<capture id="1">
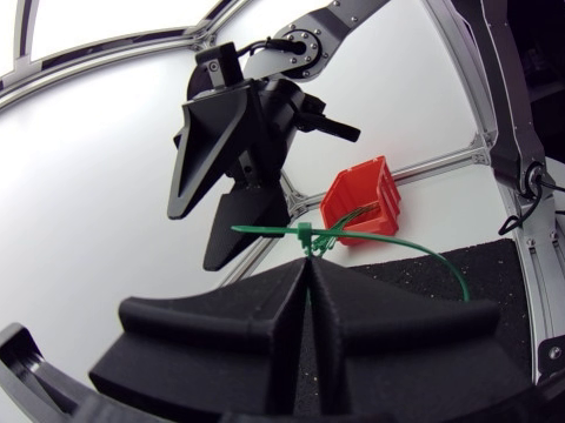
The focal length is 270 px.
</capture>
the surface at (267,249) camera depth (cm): 85.8
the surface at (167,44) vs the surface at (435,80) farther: surface at (167,44)
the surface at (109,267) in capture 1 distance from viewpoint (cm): 53.2
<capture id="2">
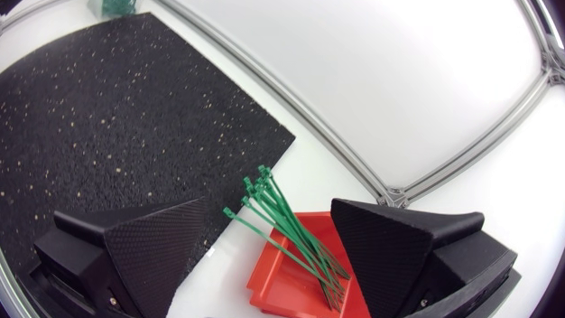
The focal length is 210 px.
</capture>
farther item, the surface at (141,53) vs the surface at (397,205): surface at (397,205)
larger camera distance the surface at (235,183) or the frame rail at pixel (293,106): frame rail at pixel (293,106)
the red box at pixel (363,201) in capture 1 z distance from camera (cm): 73.4
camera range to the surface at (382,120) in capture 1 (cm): 70.5
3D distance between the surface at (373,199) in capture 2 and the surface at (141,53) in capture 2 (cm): 72.8
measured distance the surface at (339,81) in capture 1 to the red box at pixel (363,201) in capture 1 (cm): 36.2
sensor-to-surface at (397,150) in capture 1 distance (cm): 73.2
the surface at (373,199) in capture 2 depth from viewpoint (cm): 56.8
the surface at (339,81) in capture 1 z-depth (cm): 70.4
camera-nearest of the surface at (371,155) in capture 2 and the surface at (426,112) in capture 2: surface at (426,112) in capture 2
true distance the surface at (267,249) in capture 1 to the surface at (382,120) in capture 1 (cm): 53.5
